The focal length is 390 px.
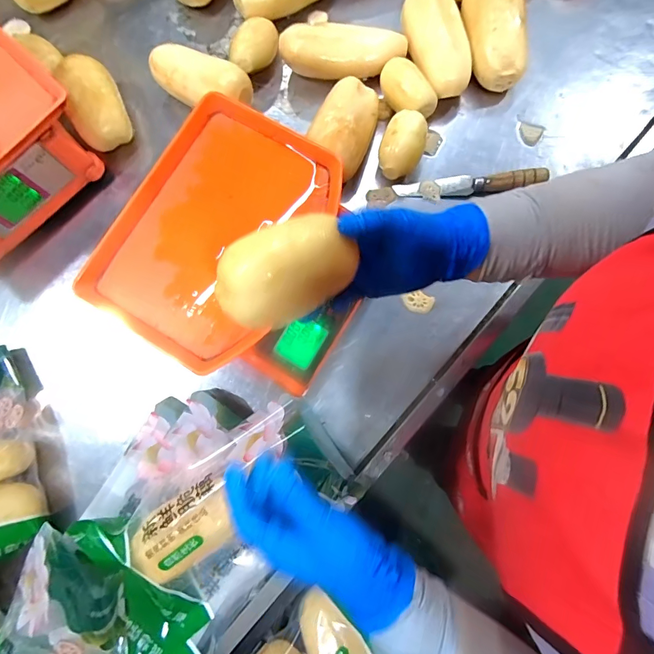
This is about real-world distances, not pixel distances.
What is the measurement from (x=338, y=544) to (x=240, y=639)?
304 mm

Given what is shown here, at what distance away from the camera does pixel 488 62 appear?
53.1cm

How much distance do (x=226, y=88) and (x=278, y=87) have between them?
104mm

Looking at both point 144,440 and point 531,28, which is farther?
point 531,28

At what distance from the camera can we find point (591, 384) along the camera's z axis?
0.208m

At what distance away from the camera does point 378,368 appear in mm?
539

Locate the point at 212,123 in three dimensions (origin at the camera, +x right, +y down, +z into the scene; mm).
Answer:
(-135, -240, 455)

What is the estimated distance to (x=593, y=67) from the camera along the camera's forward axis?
57.6cm

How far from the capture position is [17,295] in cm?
57.1

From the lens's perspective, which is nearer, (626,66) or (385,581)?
(385,581)

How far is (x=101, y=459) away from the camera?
532 mm

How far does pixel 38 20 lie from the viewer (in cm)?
64.7

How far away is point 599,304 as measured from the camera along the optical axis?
0.227 meters

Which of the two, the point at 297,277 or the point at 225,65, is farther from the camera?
the point at 225,65

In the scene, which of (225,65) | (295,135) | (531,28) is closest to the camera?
(295,135)

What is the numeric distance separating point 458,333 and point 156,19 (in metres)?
0.683

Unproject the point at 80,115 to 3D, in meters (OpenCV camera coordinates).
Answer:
(-0.341, -0.293, 0.535)

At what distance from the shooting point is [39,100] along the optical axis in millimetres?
476

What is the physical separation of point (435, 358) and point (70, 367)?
0.533 metres

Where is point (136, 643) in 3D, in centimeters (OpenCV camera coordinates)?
(-22.5, 37.2, 45.5)

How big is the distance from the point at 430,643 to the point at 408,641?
0.051 feet

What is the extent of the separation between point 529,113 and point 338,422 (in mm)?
527

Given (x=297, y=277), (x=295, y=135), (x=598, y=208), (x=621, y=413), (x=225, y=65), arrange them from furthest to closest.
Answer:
(x=225, y=65) > (x=295, y=135) > (x=598, y=208) > (x=297, y=277) > (x=621, y=413)
